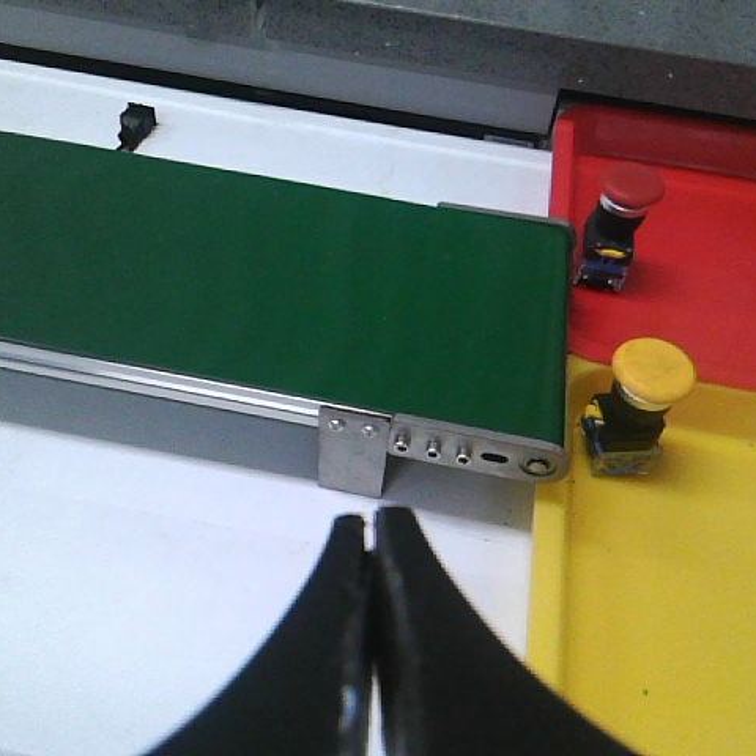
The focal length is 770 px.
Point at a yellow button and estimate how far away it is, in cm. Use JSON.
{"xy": [654, 374], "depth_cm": 36.2}
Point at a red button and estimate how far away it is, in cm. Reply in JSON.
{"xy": [630, 185], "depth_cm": 44.9}
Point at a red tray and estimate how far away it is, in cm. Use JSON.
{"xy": [753, 274], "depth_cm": 51.8}
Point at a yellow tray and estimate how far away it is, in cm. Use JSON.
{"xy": [704, 591], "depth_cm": 37.4}
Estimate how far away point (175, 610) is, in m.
0.356
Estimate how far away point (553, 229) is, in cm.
43.6
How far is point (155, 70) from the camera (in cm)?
62.6
